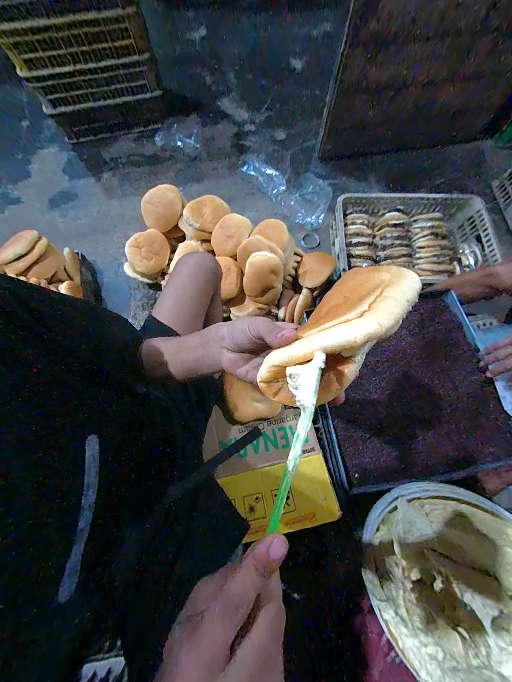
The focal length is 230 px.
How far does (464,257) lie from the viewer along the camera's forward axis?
999mm

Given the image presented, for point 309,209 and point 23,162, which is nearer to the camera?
point 309,209

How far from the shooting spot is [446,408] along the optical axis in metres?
0.583

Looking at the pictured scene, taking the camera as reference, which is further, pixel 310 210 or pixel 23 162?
pixel 23 162

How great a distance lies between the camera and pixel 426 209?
108.2 centimetres

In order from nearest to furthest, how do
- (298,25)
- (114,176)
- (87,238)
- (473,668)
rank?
(473,668), (298,25), (87,238), (114,176)

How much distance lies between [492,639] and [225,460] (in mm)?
472

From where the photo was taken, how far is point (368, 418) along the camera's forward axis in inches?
22.78

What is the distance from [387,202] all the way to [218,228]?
813 mm

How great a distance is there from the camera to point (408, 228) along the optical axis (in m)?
1.062

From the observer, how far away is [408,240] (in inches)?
40.91

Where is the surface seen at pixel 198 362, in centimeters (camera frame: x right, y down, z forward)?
(-6.5, 2.4, 25.6)

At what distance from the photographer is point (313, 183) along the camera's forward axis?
1.208 m

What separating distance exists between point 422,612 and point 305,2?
5.470 feet

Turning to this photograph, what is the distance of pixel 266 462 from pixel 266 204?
4.034 feet

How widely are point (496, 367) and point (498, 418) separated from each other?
15.9cm

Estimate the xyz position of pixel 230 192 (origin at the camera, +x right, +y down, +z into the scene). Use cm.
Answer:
(-14.5, -84.6, 129.8)

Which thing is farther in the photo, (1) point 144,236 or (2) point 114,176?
(2) point 114,176

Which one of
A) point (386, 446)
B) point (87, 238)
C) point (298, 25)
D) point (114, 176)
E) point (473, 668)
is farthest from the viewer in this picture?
point (114, 176)

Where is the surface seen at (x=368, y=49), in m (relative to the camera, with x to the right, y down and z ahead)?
(0.447, -1.162, 0.907)

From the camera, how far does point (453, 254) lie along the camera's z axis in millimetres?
1008

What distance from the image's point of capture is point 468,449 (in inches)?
22.32

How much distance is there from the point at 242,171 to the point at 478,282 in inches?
47.39
